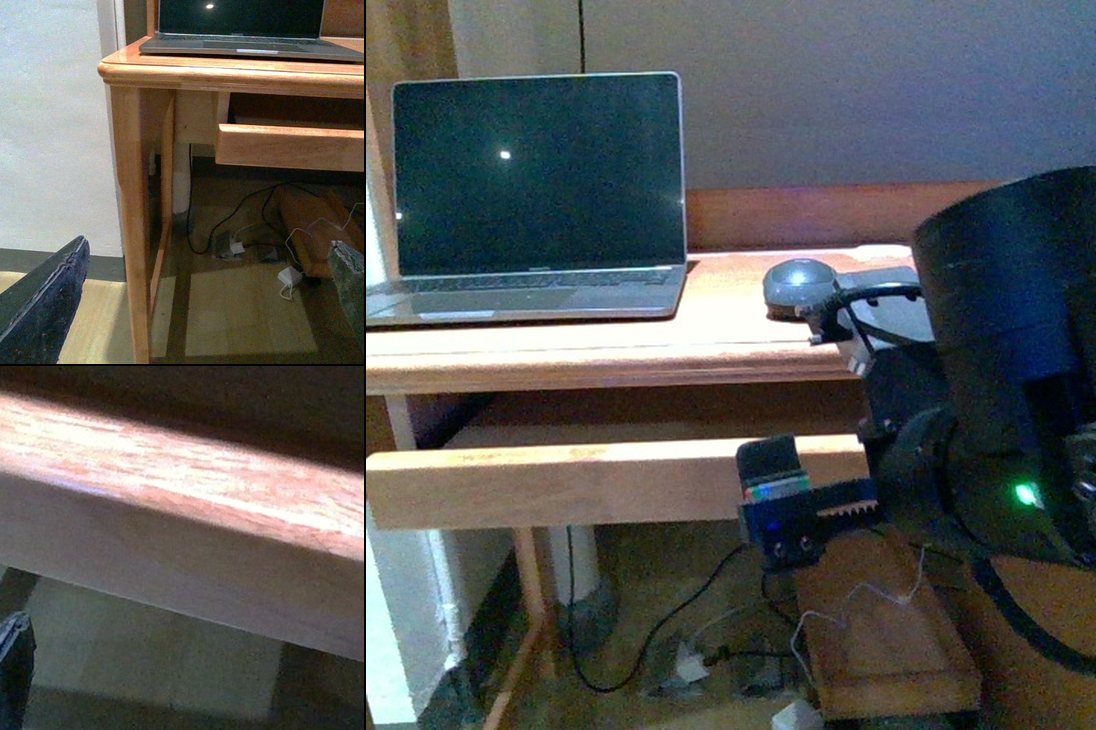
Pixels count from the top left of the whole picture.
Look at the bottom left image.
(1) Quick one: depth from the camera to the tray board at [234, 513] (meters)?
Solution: It's about 0.104 meters away.
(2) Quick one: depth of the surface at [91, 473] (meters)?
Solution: It's about 0.109 meters away.
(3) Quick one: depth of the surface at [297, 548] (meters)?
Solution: It's about 0.102 meters away.
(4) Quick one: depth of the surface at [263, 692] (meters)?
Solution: It's about 0.813 meters away.
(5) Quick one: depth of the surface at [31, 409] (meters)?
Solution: It's about 0.119 meters away.
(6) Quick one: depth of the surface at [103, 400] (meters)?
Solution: It's about 0.123 meters away.
